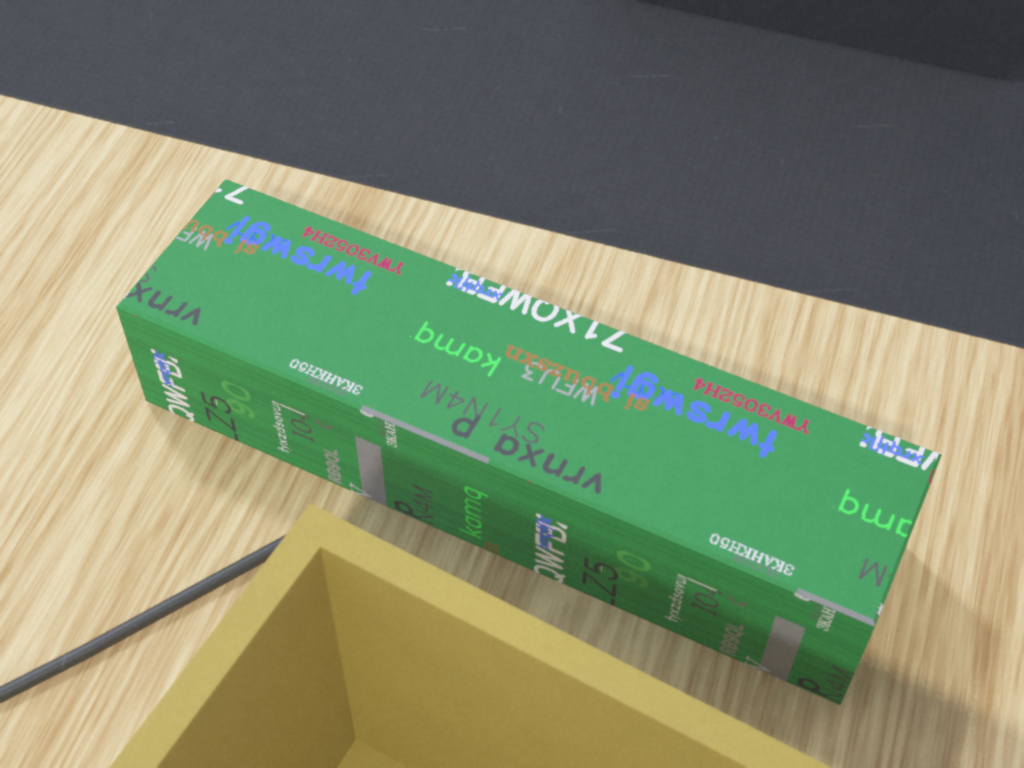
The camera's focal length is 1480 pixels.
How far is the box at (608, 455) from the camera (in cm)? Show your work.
Physical size ~ 17.8 cm
Edges: (157, 258), (892, 580)
Size in the image = sqrt((892 - 157)**2 + (580 - 258)**2) = 802 px
Depth = focal length * physical size / size in the image = 1480 * 17.8 / 802 = 32.8 cm
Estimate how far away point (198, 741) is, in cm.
23.3
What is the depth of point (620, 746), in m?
0.24
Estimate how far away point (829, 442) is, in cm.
31.3
